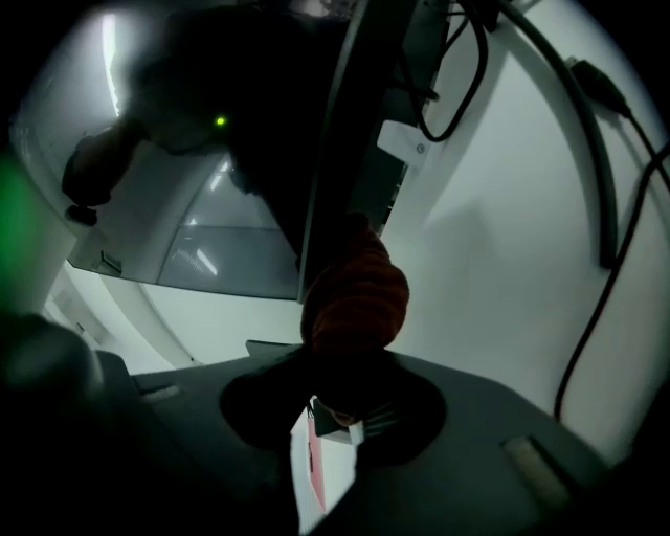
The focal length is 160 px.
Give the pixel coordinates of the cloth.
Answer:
[357,298]

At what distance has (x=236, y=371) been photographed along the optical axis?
51 millimetres

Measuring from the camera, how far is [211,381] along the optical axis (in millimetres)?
40
